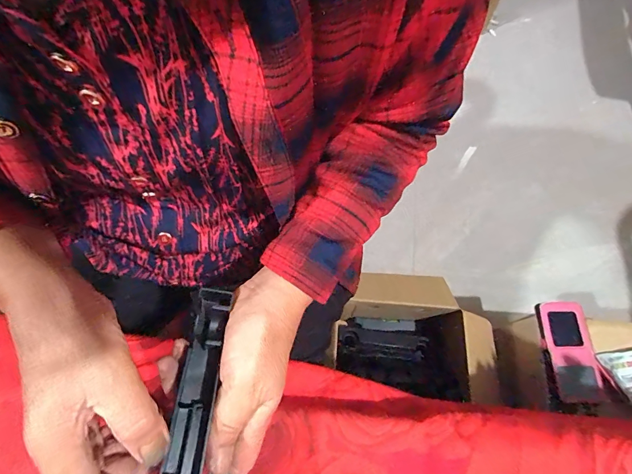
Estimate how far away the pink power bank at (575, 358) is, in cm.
61.3
